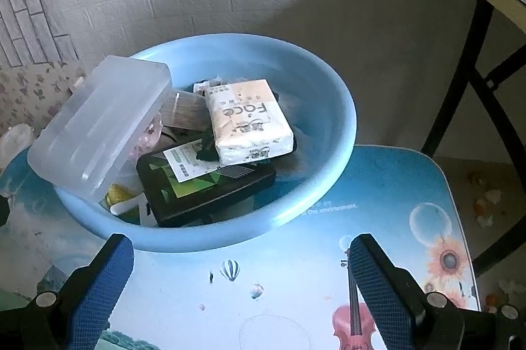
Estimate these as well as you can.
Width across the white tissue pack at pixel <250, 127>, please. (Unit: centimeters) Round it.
4 centimetres
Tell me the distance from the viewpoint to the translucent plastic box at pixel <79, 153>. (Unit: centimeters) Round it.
16 centimetres
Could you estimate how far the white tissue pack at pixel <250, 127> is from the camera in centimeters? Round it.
18 centimetres
